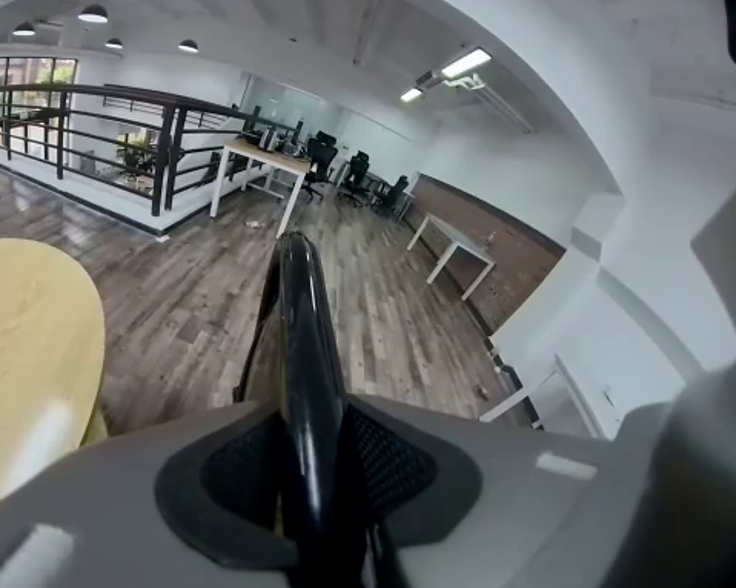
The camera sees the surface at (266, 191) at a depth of 115.1 inches.
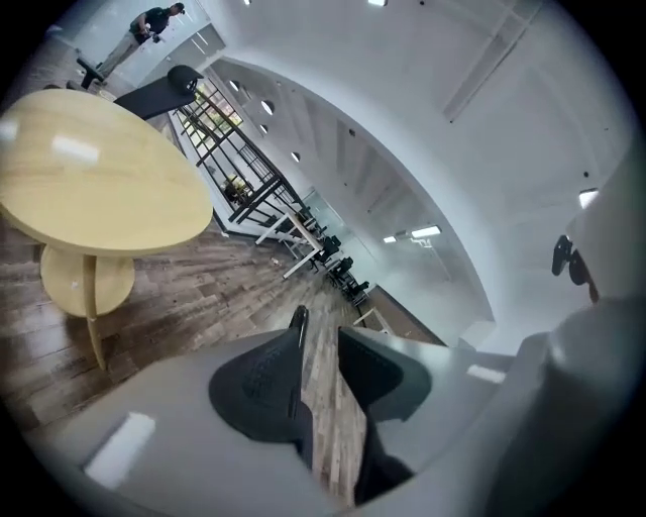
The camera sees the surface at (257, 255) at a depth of 82.5 inches.
